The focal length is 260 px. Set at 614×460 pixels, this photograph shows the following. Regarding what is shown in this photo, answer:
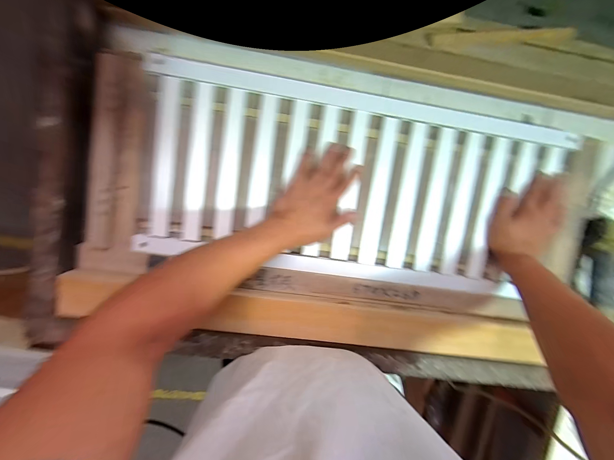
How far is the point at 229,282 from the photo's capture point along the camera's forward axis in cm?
30.5

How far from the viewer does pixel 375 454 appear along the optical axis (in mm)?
197

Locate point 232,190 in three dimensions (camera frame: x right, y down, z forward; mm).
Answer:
(-114, -61, 401)

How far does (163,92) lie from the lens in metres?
0.375

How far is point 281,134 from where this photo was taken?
39.5cm

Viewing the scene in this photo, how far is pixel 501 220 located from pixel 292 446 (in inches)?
16.66

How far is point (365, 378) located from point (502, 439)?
4.708 ft

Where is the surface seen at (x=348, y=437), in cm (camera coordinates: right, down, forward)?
(3.2, 16.1, 20.3)

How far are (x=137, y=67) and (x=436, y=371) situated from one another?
0.636m

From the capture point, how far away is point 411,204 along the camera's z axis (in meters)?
0.423

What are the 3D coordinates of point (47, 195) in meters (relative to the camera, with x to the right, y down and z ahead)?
(-0.348, -0.046, 0.352)

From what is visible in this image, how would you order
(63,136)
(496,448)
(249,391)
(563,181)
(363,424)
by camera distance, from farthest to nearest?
1. (496,448)
2. (563,181)
3. (63,136)
4. (249,391)
5. (363,424)

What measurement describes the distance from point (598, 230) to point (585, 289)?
10.5cm

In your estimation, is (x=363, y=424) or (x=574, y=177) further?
(x=574, y=177)

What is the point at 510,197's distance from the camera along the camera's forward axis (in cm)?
41.1

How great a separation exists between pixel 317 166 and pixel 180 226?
227mm

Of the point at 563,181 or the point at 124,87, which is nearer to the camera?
the point at 124,87

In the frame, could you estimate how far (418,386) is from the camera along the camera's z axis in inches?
41.08

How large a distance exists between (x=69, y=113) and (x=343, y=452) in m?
0.503

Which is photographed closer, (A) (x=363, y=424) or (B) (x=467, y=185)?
(A) (x=363, y=424)

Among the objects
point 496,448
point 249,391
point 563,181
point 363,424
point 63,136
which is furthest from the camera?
point 496,448

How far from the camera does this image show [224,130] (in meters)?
0.389

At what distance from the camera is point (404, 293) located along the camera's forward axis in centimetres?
43.0
